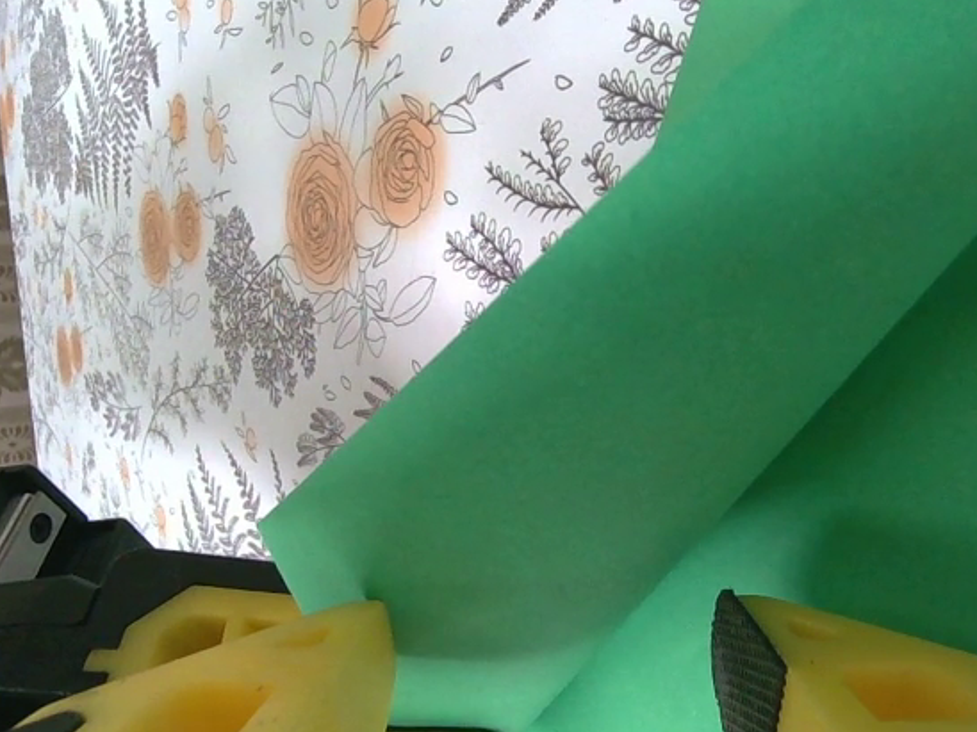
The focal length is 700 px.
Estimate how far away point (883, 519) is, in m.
0.09
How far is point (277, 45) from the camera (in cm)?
20.0
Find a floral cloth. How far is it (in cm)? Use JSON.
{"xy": [291, 152], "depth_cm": 19.9}
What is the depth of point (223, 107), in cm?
23.0
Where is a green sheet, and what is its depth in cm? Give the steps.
Pixel: (653, 364)
Edges: (613, 193), (824, 402)
Size in the image = √((824 − 613)² + (402 − 193)²) = 297 px
Real size ≈ 3.5 cm
Distance from the camera = focal length × real size ÷ size in the image = 700 × 3.5 ÷ 297 = 8.2 cm
